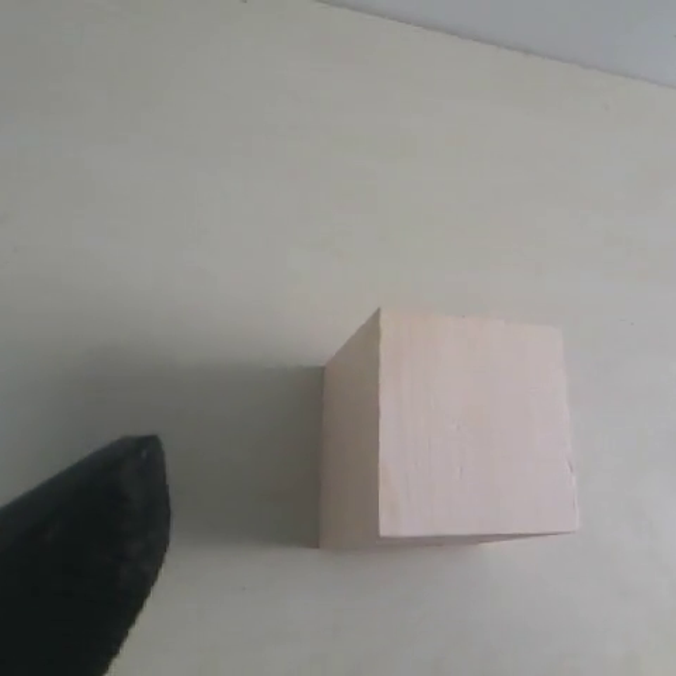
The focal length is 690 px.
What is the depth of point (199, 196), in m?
0.321
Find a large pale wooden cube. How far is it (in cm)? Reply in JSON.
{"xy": [447, 416], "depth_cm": 24.8}
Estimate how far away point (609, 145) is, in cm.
45.2
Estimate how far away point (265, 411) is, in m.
0.300
